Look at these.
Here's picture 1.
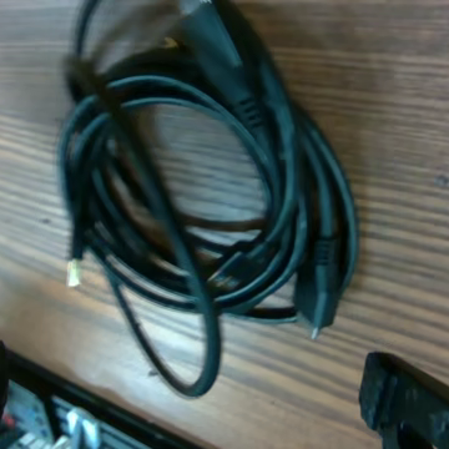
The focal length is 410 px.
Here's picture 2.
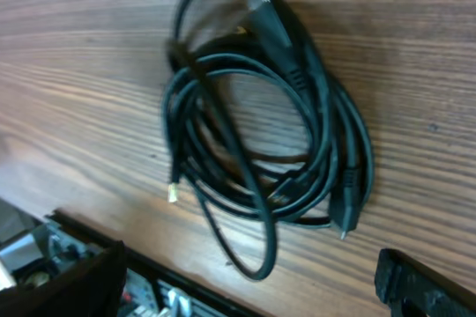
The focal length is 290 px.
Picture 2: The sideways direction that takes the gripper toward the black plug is right.
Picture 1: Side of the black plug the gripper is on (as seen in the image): left
